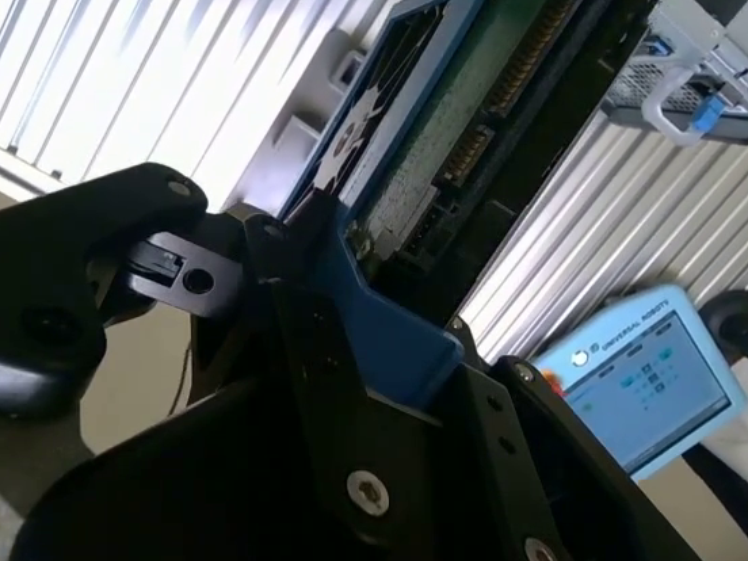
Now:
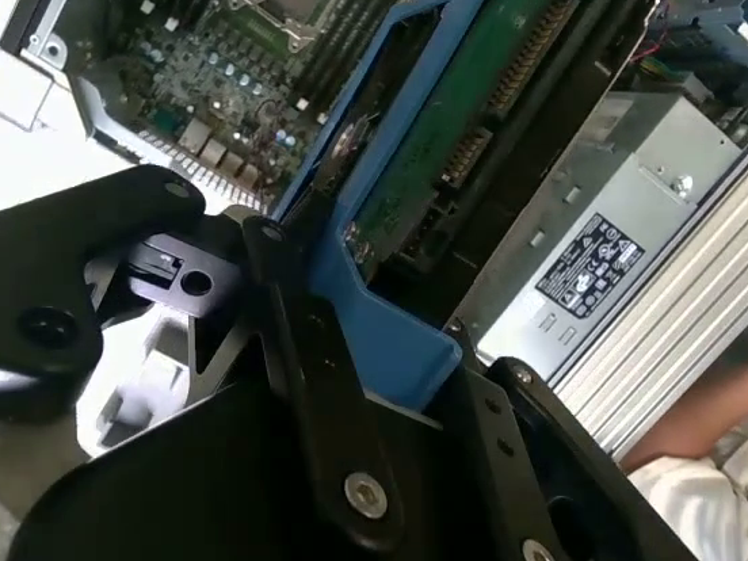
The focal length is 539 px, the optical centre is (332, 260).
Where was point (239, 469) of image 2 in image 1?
on the gripper
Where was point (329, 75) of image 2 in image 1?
out of view
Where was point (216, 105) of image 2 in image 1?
out of view
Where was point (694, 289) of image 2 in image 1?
out of view
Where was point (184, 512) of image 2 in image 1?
on the gripper
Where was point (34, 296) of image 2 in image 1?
on the gripper
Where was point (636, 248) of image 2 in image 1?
out of view
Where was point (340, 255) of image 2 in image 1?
moved
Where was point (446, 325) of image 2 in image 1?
on the gripper
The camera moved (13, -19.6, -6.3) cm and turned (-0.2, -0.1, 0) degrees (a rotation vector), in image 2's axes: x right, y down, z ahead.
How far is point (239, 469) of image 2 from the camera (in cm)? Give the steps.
Same point in image 1: it moves with the camera, so can't triangulate
Estimated depth: about 7.1 cm
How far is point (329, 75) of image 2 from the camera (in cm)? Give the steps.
Same point in image 1: out of view, so can't triangulate
Estimated depth: about 44.4 cm
